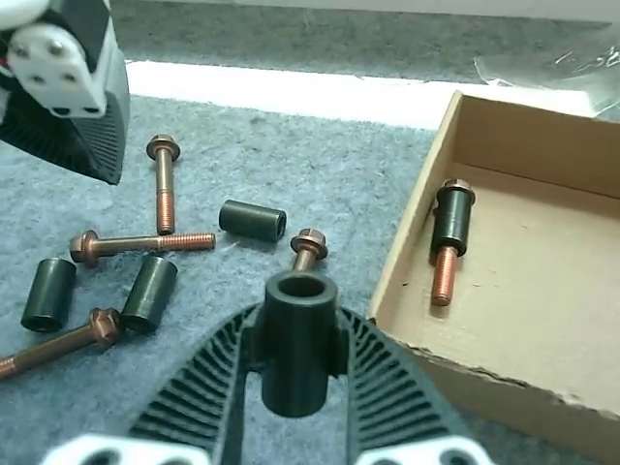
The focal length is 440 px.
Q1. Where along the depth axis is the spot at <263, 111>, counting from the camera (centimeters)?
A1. 32.5 centimeters

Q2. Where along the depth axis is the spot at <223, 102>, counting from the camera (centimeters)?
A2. 33.4 centimeters

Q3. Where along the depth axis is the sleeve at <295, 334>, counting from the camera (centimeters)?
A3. 11.1 centimeters

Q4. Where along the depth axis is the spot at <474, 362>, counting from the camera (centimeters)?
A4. 19.9 centimeters

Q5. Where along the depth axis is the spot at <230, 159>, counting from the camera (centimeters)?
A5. 29.3 centimeters

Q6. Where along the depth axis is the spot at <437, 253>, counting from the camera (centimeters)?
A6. 23.3 centimeters

